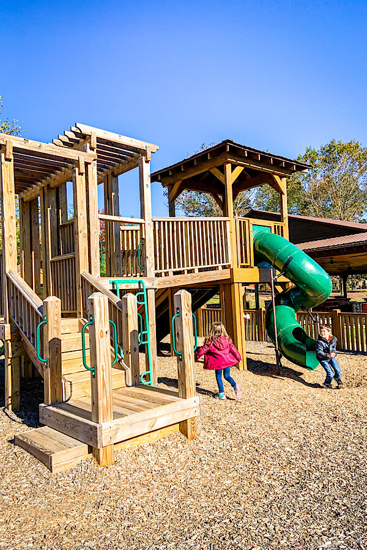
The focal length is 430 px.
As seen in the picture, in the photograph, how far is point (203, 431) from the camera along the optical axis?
5781mm

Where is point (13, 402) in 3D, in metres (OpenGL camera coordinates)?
(-2.72, -2.04, -6.96)

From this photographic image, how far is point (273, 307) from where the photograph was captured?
10086 mm

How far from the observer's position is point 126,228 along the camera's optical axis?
31.6 ft

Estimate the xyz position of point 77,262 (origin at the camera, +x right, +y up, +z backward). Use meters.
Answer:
(-1.85, 0.22, -7.57)

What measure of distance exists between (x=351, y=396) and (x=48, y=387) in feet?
17.7

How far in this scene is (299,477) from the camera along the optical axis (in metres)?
4.43

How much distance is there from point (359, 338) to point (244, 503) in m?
10.8

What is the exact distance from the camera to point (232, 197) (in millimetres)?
10961

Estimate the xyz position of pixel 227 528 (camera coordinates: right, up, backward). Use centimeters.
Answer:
(35, -199, -341)

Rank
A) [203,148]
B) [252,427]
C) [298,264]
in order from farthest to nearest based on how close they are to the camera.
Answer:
1. [203,148]
2. [298,264]
3. [252,427]

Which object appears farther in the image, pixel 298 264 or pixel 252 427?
pixel 298 264

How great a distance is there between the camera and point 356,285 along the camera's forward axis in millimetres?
51812

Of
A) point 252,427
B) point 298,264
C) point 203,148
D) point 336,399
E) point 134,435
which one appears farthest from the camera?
point 203,148

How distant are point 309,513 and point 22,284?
16.8 ft

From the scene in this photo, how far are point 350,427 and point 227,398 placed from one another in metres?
2.26

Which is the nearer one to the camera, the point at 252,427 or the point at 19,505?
the point at 19,505

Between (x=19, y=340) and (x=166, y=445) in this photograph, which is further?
(x=19, y=340)

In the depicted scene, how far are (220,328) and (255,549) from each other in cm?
447

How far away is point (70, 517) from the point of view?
11.7ft

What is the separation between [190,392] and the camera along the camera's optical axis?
528 cm

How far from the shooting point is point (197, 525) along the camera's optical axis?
346 cm

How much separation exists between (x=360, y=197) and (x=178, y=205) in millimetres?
16190
